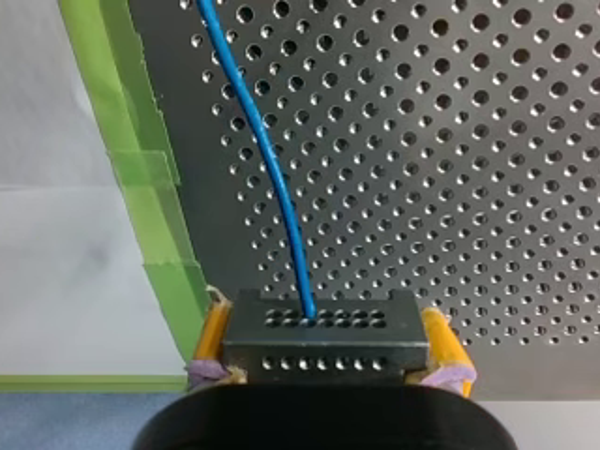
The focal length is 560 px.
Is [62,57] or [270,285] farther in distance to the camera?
[270,285]

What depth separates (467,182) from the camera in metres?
0.34

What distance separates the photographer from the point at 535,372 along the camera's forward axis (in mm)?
419

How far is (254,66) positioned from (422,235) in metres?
0.15

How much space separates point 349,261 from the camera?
1.270 ft

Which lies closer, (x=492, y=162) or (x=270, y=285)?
(x=492, y=162)

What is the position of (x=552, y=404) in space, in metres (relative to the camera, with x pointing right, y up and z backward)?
(0.199, -0.141, -0.436)

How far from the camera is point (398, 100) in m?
0.32

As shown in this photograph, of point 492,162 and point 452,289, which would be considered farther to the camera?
point 452,289

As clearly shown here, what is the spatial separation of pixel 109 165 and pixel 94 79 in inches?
2.29

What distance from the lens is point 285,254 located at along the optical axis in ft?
1.29

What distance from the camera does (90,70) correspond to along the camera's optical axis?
0.33m

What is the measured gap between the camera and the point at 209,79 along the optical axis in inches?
12.89

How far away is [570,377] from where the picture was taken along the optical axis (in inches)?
16.39

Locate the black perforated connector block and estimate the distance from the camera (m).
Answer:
(325,342), 0.109 m

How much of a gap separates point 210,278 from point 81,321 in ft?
0.43

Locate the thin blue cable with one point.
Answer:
(280,188)

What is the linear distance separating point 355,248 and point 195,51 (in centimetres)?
16.1

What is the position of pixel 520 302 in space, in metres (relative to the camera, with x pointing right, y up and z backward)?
(0.152, -0.054, -0.383)
